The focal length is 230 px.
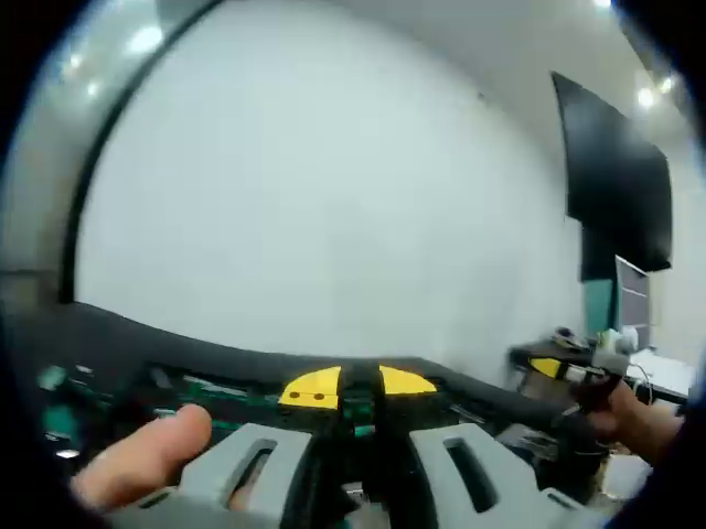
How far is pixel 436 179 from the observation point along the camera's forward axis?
835 millimetres

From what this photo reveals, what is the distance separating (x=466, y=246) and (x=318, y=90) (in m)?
0.824

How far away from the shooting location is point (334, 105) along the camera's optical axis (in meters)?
0.669

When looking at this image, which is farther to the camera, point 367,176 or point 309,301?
point 367,176

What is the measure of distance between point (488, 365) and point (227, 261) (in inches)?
47.03

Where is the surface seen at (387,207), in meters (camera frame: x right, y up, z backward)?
(0.097, 0.184, -0.740)

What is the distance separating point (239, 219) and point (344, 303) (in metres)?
0.379

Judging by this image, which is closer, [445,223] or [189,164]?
[189,164]

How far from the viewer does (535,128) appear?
1.220m

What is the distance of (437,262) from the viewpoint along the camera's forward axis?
0.819 metres

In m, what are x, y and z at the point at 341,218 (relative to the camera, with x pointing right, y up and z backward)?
(-0.048, 0.133, -0.676)

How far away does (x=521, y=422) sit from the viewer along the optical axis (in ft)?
0.798

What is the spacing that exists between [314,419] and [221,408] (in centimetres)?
24.8

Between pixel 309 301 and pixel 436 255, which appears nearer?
pixel 309 301

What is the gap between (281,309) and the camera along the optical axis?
60.1 cm

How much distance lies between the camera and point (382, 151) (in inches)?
29.10

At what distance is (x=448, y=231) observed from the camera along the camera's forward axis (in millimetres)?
846

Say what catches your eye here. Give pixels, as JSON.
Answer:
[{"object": "black toolbox", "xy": [121, 364]}]
